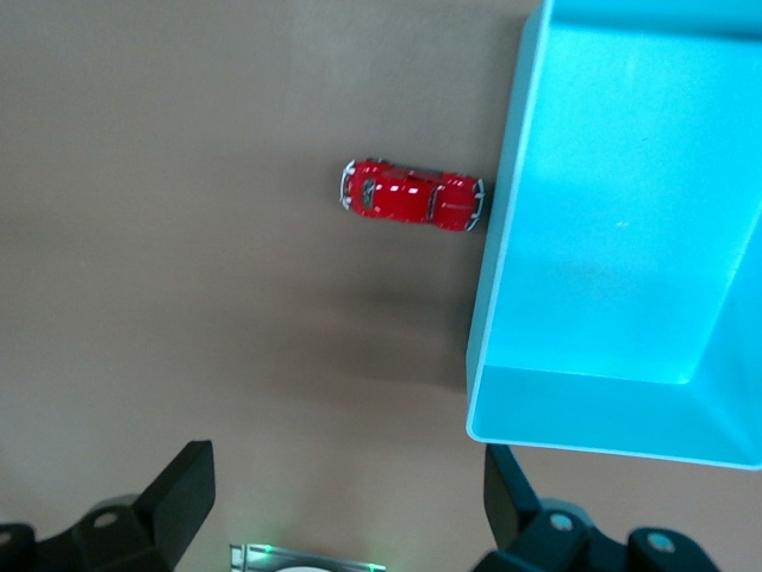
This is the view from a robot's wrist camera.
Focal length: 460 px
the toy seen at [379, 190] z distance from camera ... 36 cm
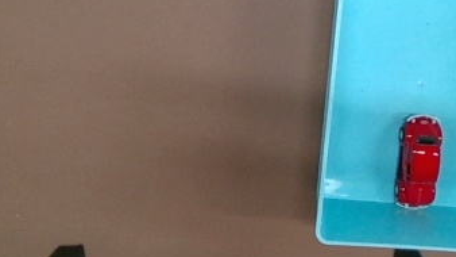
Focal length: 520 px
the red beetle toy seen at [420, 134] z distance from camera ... 59 cm
